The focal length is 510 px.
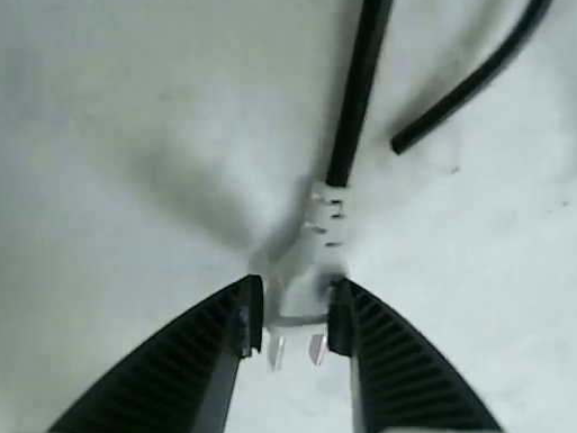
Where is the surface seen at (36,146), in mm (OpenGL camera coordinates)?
(-56, 15, -112)

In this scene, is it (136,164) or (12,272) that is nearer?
(136,164)

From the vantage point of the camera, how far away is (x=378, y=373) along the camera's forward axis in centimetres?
9.6

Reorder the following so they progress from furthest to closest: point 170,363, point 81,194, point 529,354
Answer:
1. point 529,354
2. point 81,194
3. point 170,363

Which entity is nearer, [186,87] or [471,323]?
[186,87]

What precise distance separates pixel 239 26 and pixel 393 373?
71mm

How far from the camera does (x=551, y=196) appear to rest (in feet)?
0.368

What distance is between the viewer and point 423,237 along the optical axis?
120 mm

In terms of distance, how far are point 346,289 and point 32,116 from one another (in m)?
0.080

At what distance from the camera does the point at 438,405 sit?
0.087 m

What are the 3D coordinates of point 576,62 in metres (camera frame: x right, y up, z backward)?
(0.053, 0.028, -0.096)

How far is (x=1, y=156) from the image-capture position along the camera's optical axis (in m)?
0.114

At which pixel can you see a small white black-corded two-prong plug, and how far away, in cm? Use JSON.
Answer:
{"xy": [304, 279], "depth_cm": 12.4}

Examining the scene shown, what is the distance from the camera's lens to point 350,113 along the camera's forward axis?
10.3 cm

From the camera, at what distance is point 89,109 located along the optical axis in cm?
10.6

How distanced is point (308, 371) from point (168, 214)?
0.065 m

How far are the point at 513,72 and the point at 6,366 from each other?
0.160 meters

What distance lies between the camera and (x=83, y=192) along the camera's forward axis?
11.8 cm
